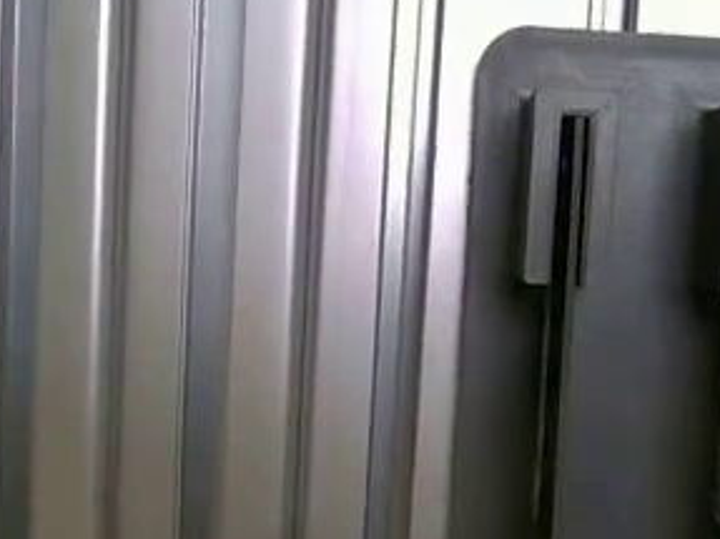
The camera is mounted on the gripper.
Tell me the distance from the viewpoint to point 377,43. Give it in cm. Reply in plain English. Point 377,43 appears at a camera distance of 20.3 cm.
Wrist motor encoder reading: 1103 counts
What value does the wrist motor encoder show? The wrist motor encoder shows 1103 counts.
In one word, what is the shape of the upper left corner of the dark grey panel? Rounded
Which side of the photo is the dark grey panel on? The right side
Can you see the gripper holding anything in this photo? No, nothing held is visible
